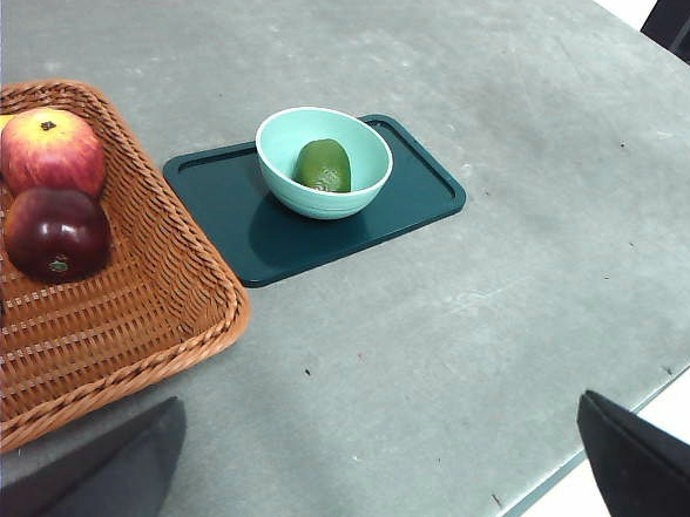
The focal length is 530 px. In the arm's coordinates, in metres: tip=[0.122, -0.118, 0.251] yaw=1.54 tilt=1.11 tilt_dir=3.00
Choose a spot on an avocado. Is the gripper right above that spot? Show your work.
Avocado: pixel (323, 165)
Going straight down, the gripper lands: below the picture
Error right in the picture ≈ -0.019 m
Error up in the picture ≈ 0.332 m
Picture right, in the arm's axes = (cos(yaw), sin(yaw)) = (cos(1.54), sin(1.54)) = (0.031, 1.000)
Picture up, in the arm's axes = (-sin(yaw), cos(yaw)) = (-1.000, 0.031)
Move = error right × picture right + error up × picture up = -0.019 × (0.031, 1.000) + 0.332 × (-1.000, 0.031) = (-0.333, -0.009) m
Target = tip + move = (0.122, -0.118) + (-0.333, -0.009) = (-0.211, -0.127) m
Distance to move = √((-0.333)² + (-0.009)²) = 0.333 m
Lined up (within 0.02 m)? 0.333 ≥ 0.02, so no
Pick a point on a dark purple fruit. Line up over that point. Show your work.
Dark purple fruit: pixel (55, 230)
Going straight down, the gripper lands: below the picture
Error right in the picture ≈ -0.184 m
Error up in the picture ≈ 0.198 m
Picture right, in the arm's axes = (cos(yaw), sin(yaw)) = (cos(1.54), sin(1.54)) = (0.031, 1.000)
Picture up, in the arm's axes = (-sin(yaw), cos(yaw)) = (-1.000, 0.031)
Move = error right × picture right + error up × picture up = -0.184 × (0.031, 1.000) + 0.198 × (-1.000, 0.031) = (-0.204, -0.178) m
Target = tip + move = (0.122, -0.118) + (-0.204, -0.178) = (-0.082, -0.296) m
Distance to move = √((-0.204)² + (-0.178)²) = 0.271 m
Lined up before the move (within 0.02 m)? 0.271 ≥ 0.02, so no
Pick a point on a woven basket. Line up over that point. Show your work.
Woven basket: pixel (142, 314)
Going straight down, the gripper lands: below the picture
Error right in the picture ≈ -0.131 m
Error up in the picture ≈ 0.179 m
Picture right, in the arm's axes = (cos(yaw), sin(yaw)) = (cos(1.54), sin(1.54)) = (0.031, 1.000)
Picture up, in the arm's axes = (-sin(yaw), cos(yaw)) = (-1.000, 0.031)
Move = error right × picture right + error up × picture up = -0.131 × (0.031, 1.000) + 0.179 × (-1.000, 0.031) = (-0.183, -0.125) m
Target = tip + move = (0.122, -0.118) + (-0.183, -0.125) = (-0.061, -0.243) m
Distance to move = √((-0.183)² + (-0.125)²) = 0.222 m
Lined up before the move (within 0.02 m)? 0.222 ≥ 0.02, so no
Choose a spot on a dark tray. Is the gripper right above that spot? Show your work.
Dark tray: pixel (400, 203)
Going straight down, the gripper lands: below the picture
Error right in the picture ≈ 0.063 m
Error up in the picture ≈ 0.357 m
Picture right, in the arm's axes = (cos(yaw), sin(yaw)) = (cos(1.54), sin(1.54)) = (0.031, 1.000)
Picture up, in the arm's axes = (-sin(yaw), cos(yaw)) = (-1.000, 0.031)
Move = error right × picture right + error up × picture up = 0.063 × (0.031, 1.000) + 0.357 × (-1.000, 0.031) = (-0.355, 0.074) m
Target = tip + move = (0.122, -0.118) + (-0.355, 0.074) = (-0.233, -0.044) m
Distance to move = √((-0.355)² + 0.074²) = 0.363 m
Lined up (within 0.02 m)? 0.363 ≥ 0.02, so no
